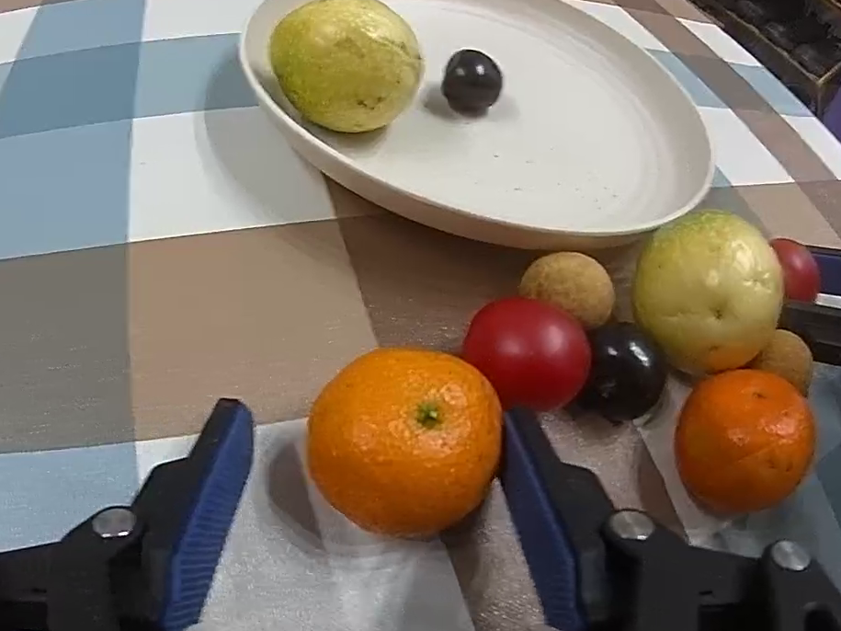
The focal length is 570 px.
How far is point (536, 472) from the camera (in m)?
0.091
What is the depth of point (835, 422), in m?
0.152
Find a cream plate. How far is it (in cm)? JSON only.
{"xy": [590, 148], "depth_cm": 22.2}
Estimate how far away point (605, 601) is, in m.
0.064
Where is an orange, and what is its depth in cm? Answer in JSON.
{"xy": [406, 427], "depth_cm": 10.2}
